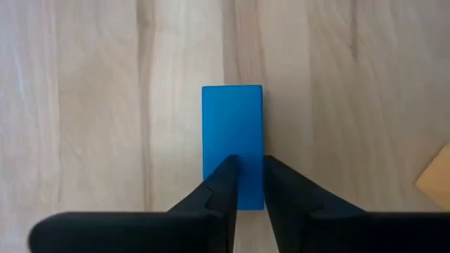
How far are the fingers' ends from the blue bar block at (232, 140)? The blue bar block at (232, 140) is located 16 mm from the end effector's fingertips.
